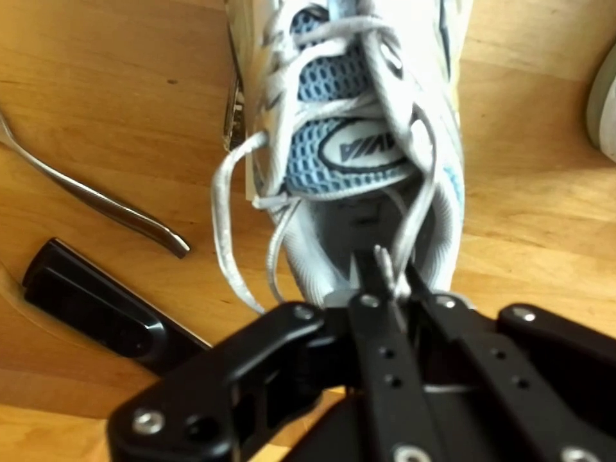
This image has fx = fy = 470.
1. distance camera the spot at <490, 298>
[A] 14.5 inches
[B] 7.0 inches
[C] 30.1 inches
A
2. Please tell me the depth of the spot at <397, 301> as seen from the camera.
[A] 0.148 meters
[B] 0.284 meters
A
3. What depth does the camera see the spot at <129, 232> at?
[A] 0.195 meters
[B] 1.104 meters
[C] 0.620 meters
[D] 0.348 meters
D
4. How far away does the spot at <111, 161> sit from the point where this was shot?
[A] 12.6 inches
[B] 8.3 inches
A
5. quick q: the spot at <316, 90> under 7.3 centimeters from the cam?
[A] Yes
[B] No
B
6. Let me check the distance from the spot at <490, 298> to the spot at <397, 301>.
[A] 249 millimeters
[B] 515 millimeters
A
